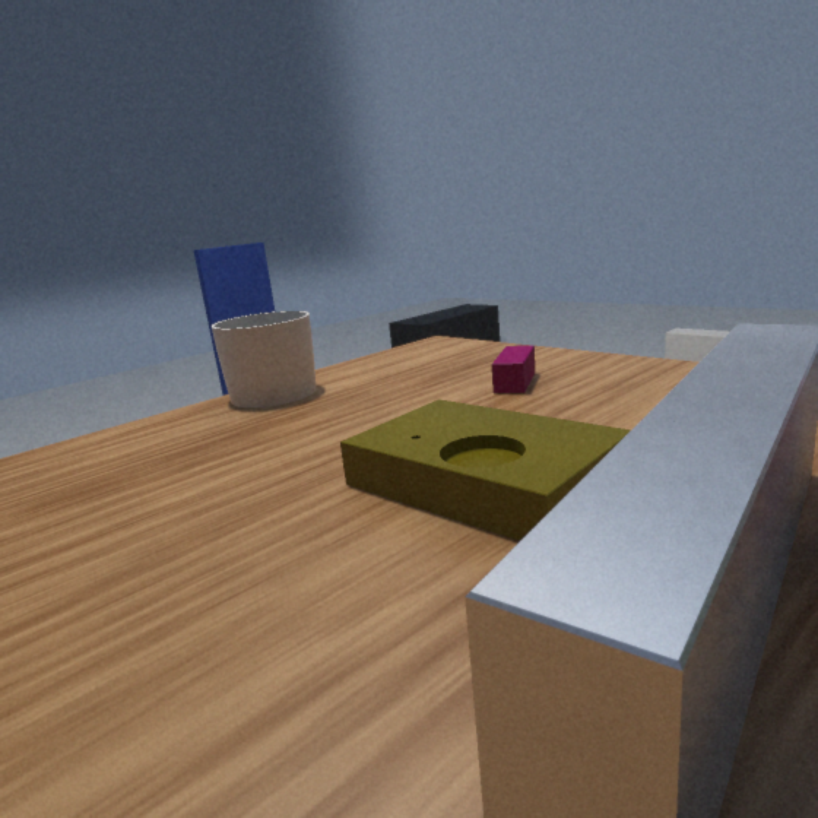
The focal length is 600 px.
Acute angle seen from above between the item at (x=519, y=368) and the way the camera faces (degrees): 21
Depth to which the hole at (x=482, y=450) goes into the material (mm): 7
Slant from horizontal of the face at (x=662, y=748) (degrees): 90
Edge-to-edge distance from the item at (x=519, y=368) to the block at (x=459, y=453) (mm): 90
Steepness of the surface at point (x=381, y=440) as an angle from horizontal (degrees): 0
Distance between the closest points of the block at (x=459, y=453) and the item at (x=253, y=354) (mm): 157
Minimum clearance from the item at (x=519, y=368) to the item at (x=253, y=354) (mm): 150
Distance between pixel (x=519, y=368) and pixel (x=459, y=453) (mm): 156
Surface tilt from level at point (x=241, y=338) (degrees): 89
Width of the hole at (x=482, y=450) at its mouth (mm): 40
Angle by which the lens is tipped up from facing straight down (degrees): 73
